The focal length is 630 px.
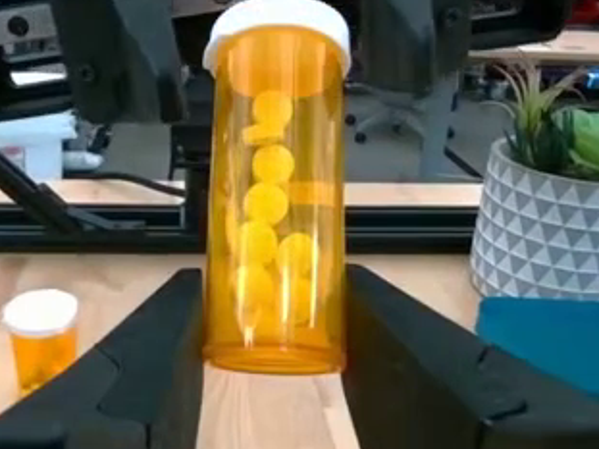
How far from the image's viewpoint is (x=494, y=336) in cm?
43.9

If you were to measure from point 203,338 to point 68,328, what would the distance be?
30.8 centimetres

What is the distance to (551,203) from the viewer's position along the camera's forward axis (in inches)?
19.70

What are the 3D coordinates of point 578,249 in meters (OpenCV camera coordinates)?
(0.207, 0.018, 0.507)

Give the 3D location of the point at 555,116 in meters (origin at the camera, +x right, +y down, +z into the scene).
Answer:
(0.197, -0.086, 0.518)

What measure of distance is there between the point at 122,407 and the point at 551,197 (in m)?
0.486

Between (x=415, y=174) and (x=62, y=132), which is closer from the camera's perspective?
(x=62, y=132)

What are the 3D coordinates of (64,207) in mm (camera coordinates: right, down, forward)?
(-220, -16, 560)

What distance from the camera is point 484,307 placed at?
17.22 inches

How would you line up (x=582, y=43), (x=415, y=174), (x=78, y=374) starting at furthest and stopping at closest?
1. (x=415, y=174)
2. (x=582, y=43)
3. (x=78, y=374)

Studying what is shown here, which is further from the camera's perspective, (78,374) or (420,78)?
(420,78)

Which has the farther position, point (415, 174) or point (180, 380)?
point (415, 174)

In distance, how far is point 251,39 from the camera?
10.8cm

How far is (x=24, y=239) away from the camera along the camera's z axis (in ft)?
1.830

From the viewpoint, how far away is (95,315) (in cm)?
48.8

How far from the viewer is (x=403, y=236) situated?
2.060ft

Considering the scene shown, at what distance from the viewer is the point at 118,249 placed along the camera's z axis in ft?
1.896

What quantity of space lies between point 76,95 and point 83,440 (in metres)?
0.145

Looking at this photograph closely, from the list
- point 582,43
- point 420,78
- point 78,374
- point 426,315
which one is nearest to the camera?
point 78,374

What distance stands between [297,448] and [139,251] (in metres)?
0.267

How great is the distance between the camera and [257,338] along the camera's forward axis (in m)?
0.095

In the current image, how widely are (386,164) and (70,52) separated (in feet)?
10.159

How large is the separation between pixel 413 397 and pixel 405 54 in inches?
2.75
